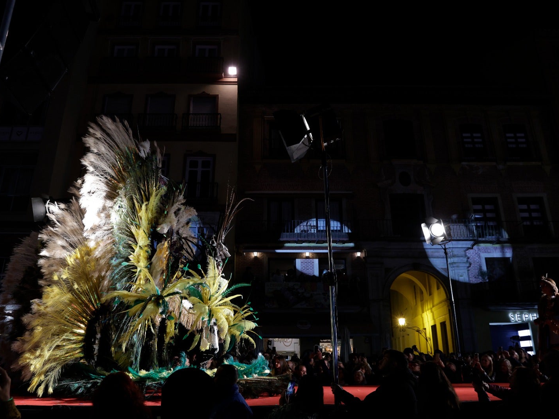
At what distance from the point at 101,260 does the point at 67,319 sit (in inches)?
27.9

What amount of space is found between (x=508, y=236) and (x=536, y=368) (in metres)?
12.3

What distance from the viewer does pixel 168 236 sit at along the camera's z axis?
17.8ft

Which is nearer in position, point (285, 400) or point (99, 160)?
point (285, 400)

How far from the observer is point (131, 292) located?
441cm

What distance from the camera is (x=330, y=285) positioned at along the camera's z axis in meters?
5.08

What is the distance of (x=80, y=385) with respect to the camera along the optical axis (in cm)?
424

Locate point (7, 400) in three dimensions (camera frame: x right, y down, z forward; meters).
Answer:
(-1.69, 1.19, 2.54)

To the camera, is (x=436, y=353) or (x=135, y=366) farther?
(x=436, y=353)

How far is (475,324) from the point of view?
18260 millimetres

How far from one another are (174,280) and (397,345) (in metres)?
23.0

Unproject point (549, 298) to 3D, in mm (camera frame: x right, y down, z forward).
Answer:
(4652, 1541, 6992)

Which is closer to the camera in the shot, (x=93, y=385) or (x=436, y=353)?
(x=93, y=385)

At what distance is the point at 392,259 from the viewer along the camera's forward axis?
19.4 metres

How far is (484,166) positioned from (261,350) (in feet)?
47.3

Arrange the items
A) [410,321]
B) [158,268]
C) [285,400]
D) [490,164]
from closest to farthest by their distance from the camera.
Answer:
[285,400]
[158,268]
[490,164]
[410,321]

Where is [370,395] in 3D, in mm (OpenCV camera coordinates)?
(824, 1690, 3692)

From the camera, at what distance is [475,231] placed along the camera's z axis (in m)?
19.5

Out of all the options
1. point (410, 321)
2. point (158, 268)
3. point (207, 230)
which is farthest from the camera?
point (410, 321)

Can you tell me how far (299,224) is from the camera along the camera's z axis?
20090 mm

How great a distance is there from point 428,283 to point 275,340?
8913 millimetres

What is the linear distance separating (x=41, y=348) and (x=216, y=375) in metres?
2.13

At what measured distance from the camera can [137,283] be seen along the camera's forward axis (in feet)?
15.1
